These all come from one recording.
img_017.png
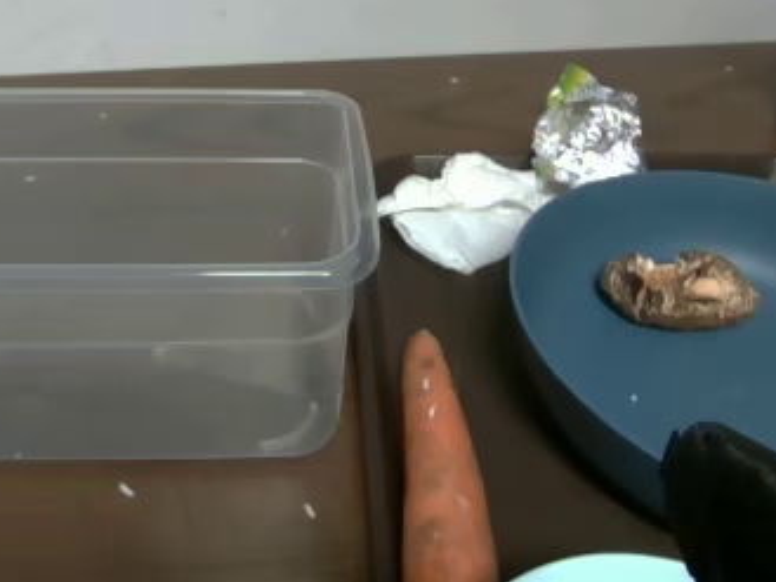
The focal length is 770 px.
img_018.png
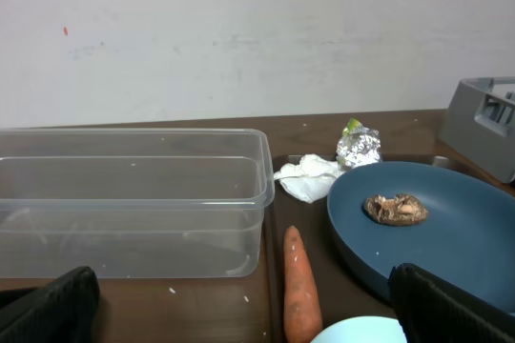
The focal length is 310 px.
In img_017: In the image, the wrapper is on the right.
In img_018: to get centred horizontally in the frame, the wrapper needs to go left.
